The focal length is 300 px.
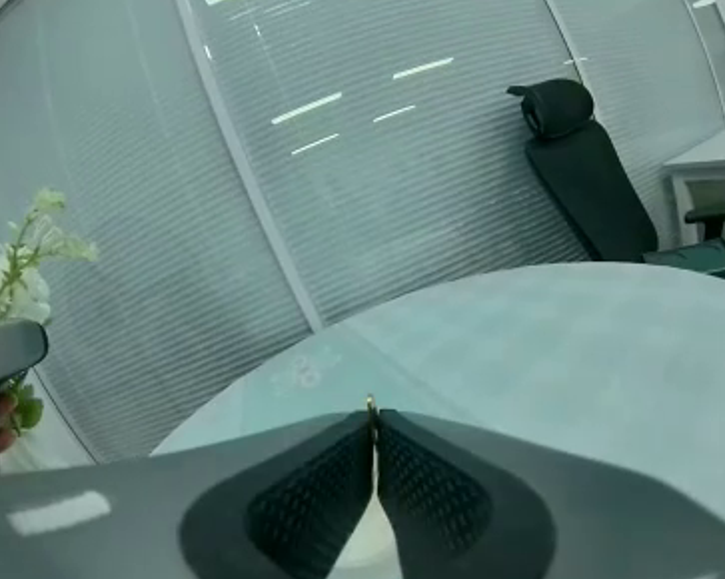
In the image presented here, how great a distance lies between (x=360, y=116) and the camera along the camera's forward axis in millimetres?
706

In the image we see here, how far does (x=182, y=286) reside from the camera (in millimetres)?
777

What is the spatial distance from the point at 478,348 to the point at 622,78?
116.6cm

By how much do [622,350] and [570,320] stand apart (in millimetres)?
102

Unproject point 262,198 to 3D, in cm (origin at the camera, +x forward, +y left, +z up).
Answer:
(73.8, 25.9, 23.1)

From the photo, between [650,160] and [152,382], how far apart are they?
190.7 cm

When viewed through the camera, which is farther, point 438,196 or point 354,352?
point 438,196

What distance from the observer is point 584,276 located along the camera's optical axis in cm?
46.7

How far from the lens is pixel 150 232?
2.414 ft

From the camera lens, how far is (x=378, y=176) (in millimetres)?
747

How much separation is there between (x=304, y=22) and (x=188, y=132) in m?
0.43

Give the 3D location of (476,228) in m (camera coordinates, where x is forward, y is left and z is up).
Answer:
(0.801, -0.320, 0.168)

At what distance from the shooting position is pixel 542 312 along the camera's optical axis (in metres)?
0.44

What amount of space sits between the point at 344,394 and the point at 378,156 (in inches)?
22.75

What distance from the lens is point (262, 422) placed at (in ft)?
1.58

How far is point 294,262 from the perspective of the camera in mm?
785

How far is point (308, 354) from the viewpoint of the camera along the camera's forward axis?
682mm

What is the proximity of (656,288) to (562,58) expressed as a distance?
0.85 metres

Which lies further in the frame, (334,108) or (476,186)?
(476,186)

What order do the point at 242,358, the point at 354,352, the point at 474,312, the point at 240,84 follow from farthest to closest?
1. the point at 242,358
2. the point at 240,84
3. the point at 354,352
4. the point at 474,312

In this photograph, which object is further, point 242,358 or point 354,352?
point 242,358

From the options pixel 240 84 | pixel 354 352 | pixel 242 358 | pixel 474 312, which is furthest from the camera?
pixel 242 358

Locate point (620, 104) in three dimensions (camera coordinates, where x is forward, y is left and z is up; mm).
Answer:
(742, -912, 637)
